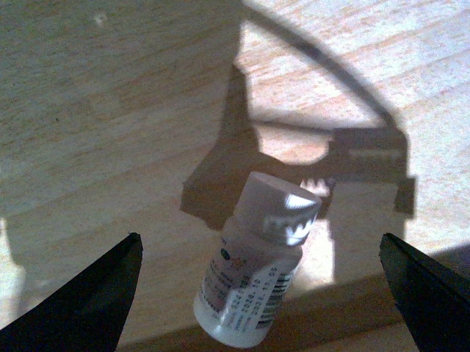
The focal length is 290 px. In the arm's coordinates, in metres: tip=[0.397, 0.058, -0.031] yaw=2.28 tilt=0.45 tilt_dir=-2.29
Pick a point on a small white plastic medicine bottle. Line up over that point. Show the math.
Small white plastic medicine bottle: at (253, 279)
Where the gripper would land: (258, 244)
Error right in the picture ≈ -0.002 m
Error up in the picture ≈ -0.008 m
Picture right, in the arm's axes = (cos(yaw), sin(yaw)) = (cos(2.28), sin(2.28)) = (-0.651, 0.759)
Picture up, in the arm's axes = (-sin(yaw), cos(yaw)) = (-0.759, -0.651)
Move = error right × picture right + error up × picture up = -0.002 × (-0.651, 0.759) + (-0.008) × (-0.759, -0.651) = (0.007, 0.004) m
Target = tip + move = (0.397, 0.058) + (0.007, 0.004) = (0.404, 0.062) m
Distance to move = √(0.007² + 0.004²) = 0.008 m
Lined up to begin with (within 0.02 m)? 0.008 < 0.02, so yes
